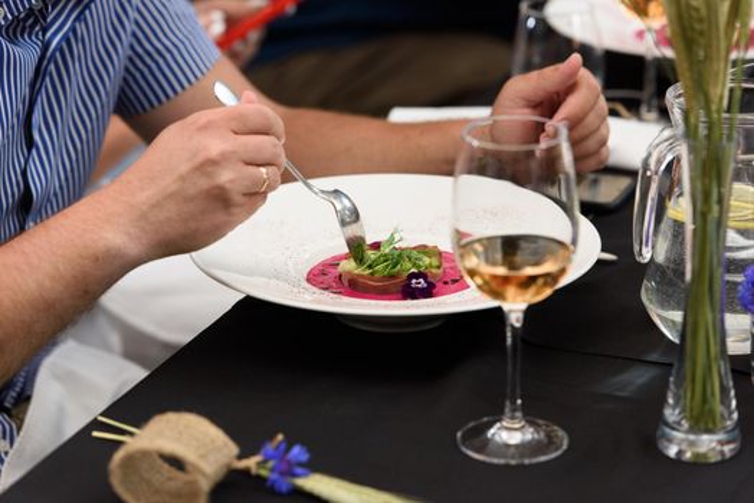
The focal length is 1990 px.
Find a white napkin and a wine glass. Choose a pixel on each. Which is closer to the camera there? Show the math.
White napkin: pixel (618, 141), depth ≈ 169.4 cm
Wine glass: pixel (515, 256), depth ≈ 114.8 cm
Depths: 114.8 < 169.4
Closer: wine glass
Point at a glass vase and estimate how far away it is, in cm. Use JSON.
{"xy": [702, 316], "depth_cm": 116.1}
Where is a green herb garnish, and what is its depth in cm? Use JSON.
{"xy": [396, 259], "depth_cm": 138.2}
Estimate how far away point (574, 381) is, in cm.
128.1
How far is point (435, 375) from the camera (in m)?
1.295
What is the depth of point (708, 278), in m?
1.155
